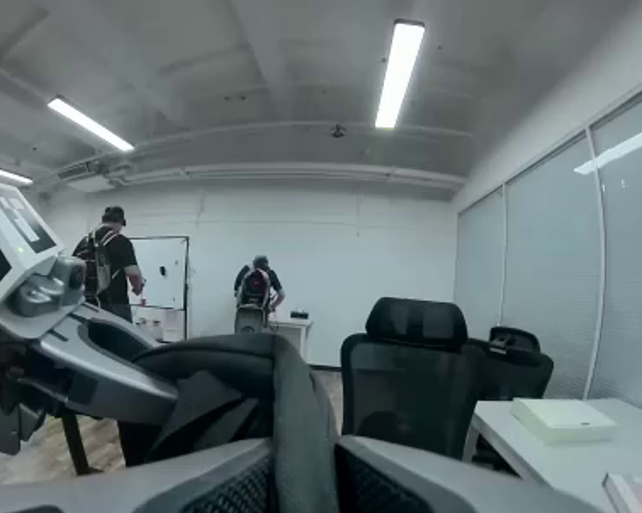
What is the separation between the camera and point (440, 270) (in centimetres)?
332.8

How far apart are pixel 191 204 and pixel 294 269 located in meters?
1.998

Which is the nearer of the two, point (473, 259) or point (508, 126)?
point (508, 126)

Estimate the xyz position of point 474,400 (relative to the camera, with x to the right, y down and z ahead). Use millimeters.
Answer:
(525, 452, 699)

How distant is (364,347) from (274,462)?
81.6 centimetres

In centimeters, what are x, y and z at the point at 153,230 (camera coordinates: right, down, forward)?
(-270.6, -53.1, 380.6)

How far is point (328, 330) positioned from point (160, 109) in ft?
12.808

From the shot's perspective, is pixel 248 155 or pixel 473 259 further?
pixel 248 155

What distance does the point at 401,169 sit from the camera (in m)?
3.253

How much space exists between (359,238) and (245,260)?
163.3 centimetres

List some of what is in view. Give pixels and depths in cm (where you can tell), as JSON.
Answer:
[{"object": "chair", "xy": [425, 369], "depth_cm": 77.5}, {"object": "box", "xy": [559, 415]}]

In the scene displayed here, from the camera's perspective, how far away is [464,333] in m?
0.775

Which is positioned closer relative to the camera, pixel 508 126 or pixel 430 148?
pixel 508 126

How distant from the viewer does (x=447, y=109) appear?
3.018m

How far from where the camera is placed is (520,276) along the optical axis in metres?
1.901

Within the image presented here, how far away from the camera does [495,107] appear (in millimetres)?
2434

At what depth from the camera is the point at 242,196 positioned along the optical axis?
386.3cm

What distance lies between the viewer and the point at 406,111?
3.122 meters
